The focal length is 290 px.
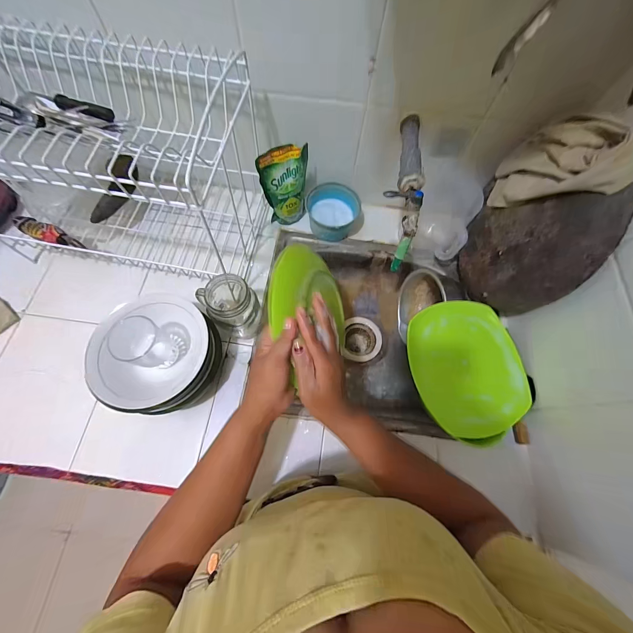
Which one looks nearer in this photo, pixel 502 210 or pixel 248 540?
pixel 248 540

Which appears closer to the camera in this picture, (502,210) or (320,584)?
(320,584)

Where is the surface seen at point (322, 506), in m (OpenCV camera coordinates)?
(0.005, 0.169, 0.256)

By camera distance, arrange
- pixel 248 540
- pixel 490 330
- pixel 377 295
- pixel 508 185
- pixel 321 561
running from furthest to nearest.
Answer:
pixel 377 295, pixel 490 330, pixel 508 185, pixel 248 540, pixel 321 561

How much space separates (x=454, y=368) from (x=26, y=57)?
79.4 centimetres

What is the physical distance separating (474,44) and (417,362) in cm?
47.2

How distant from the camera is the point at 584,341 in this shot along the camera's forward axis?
16.93 inches

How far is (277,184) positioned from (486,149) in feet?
1.417

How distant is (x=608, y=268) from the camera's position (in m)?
0.394

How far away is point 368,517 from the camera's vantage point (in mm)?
241

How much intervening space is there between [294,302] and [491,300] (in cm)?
36.4

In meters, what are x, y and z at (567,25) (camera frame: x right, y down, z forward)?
(0.379, -0.439, 0.434)

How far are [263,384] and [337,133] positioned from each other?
49.8 centimetres

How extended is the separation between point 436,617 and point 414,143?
1.818 feet

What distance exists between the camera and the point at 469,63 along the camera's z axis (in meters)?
0.428

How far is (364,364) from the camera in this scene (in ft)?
2.147

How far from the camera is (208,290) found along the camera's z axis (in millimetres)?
450

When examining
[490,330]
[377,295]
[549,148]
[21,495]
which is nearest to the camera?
[549,148]

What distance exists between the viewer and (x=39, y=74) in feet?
1.370

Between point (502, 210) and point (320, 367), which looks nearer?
point (320, 367)

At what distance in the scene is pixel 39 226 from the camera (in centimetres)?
51.3

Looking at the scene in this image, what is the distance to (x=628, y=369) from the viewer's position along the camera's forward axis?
0.365m

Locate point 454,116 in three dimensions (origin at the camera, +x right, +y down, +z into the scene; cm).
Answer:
(22.7, -32.7, 47.2)
